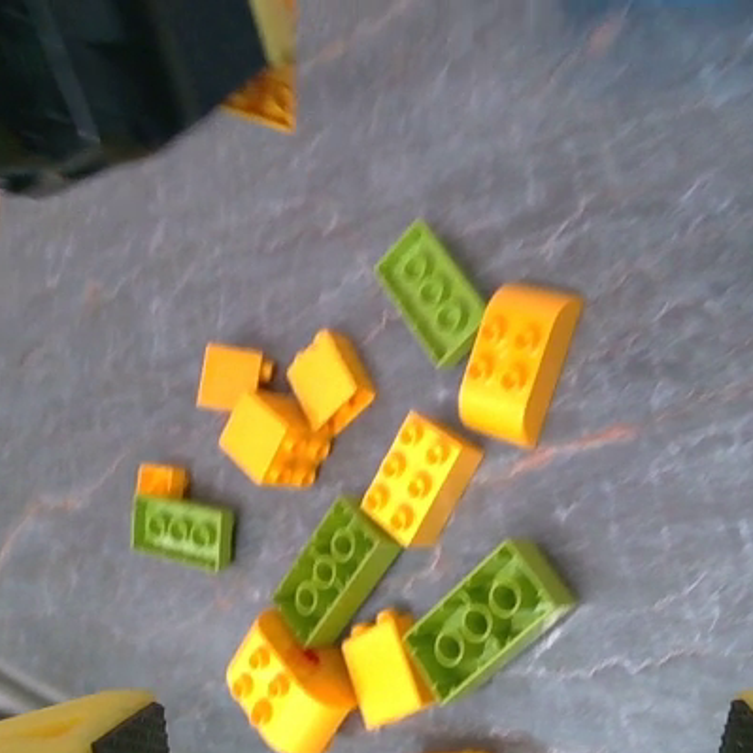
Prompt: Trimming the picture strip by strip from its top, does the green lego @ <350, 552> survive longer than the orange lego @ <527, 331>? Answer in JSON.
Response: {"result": "yes"}

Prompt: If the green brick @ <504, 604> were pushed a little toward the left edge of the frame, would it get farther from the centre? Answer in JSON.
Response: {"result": "no"}

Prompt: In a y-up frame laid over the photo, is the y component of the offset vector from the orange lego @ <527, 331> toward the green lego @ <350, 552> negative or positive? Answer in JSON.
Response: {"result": "negative"}

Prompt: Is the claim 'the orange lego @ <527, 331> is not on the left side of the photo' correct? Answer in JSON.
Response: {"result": "yes"}

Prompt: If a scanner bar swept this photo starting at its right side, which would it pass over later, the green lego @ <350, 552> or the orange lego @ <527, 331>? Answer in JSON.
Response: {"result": "the green lego"}

